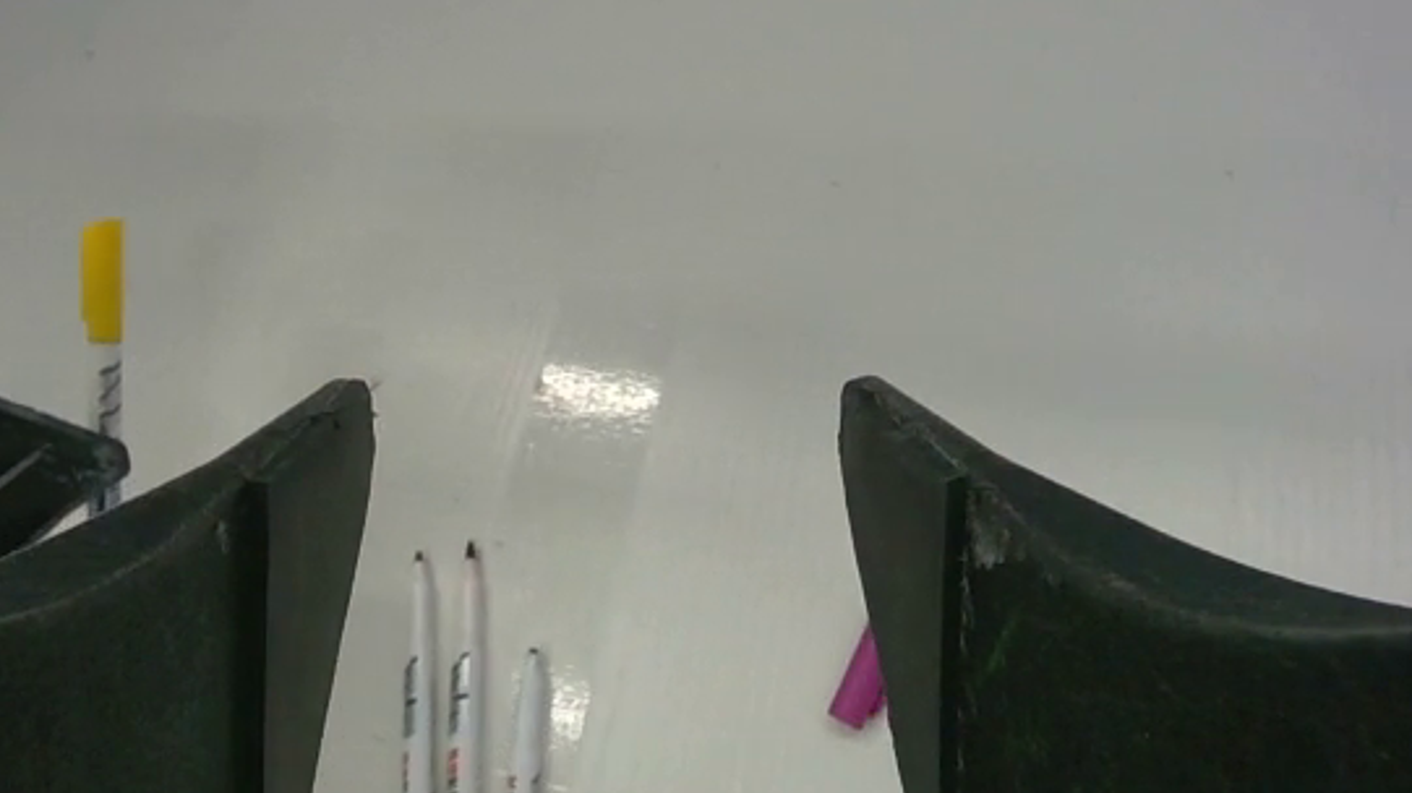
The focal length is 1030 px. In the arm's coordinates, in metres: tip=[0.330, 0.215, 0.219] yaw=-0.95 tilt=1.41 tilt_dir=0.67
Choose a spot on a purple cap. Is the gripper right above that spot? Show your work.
Purple cap: at (859, 697)
Spot straight below the gripper: (793, 645)
Gap right in the picture ≈ 0.019 m
Gap up in the picture ≈ -0.017 m
Picture right, in the arm's axes = (cos(yaw), sin(yaw)) = (cos(-0.95), sin(-0.95)) = (0.582, -0.813)
Picture up, in the arm's axes = (-sin(yaw), cos(yaw)) = (0.813, 0.582)
Move = gap right * picture right + gap up * picture up = 0.019 * (0.582, -0.813) + (-0.017) * (0.813, 0.582) = (-0.003, -0.025) m
Goal = tip + move = (0.330, 0.215) + (-0.003, -0.025) = (0.327, 0.190) m
Distance to move = sqrt((-0.003)^2 + (-0.025)^2) = 0.025 m
Lined up (within 0.02 m)? 0.025 >= 0.02, so no
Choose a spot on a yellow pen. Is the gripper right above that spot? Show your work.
Yellow pen: at (105, 238)
Spot straight below the gripper: (793, 645)
Gap right in the picture ≈ -0.207 m
Gap up in the picture ≈ 0.126 m
Picture right, in the arm's axes = (cos(yaw), sin(yaw)) = (cos(-0.95), sin(-0.95)) = (0.582, -0.813)
Picture up, in the arm's axes = (-sin(yaw), cos(yaw)) = (0.813, 0.582)
Move = gap right * picture right + gap up * picture up = -0.207 * (0.582, -0.813) + 0.126 * (0.813, 0.582) = (-0.018, 0.242) m
Goal = tip + move = (0.330, 0.215) + (-0.018, 0.242) = (0.312, 0.457) m
Distance to move = sqrt((-0.018)^2 + 0.242^2) = 0.243 m
Lined up (within 0.02 m)? 0.243 >= 0.02, so no
